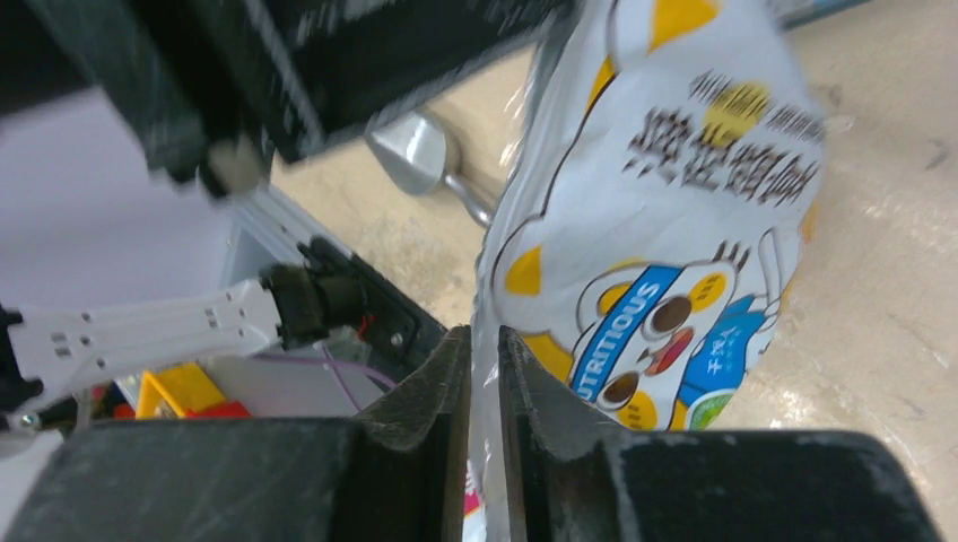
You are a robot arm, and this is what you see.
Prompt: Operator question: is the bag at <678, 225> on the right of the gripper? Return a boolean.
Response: true

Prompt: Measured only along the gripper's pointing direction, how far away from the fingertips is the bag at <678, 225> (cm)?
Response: 6.4 cm or so.

